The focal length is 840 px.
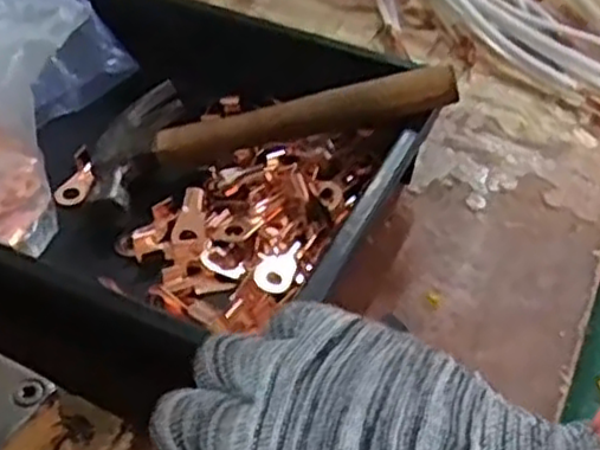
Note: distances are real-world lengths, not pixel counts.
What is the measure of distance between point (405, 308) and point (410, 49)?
257 millimetres

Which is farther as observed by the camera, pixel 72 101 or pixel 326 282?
pixel 72 101

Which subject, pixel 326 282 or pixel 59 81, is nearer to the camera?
pixel 326 282

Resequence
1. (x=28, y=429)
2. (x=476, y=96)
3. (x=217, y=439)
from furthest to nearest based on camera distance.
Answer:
1. (x=476, y=96)
2. (x=28, y=429)
3. (x=217, y=439)

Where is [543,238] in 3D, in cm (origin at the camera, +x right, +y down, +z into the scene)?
(14.5, 0.8, 49.8)

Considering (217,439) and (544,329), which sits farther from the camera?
(544,329)

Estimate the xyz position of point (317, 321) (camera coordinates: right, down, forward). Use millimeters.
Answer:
(5, 27, 237)

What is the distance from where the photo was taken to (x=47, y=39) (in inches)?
20.35

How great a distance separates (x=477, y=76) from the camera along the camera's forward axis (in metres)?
0.62

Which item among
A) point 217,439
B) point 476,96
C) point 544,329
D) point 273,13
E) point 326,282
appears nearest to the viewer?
point 217,439

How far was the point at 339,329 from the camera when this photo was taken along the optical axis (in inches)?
9.23

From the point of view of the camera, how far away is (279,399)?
219mm

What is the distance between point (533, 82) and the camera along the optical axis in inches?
24.16

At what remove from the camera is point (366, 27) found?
2.190 ft

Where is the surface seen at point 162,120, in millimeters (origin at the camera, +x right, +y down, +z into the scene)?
(-86, -66, 528)

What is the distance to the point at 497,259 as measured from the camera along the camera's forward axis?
483mm

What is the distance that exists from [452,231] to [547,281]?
63 mm

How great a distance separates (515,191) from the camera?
52.6 cm

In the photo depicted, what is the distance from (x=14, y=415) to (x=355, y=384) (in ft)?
0.46

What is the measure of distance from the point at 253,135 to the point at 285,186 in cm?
3.5

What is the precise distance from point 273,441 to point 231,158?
0.32 meters

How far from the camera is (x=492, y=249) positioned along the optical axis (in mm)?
488
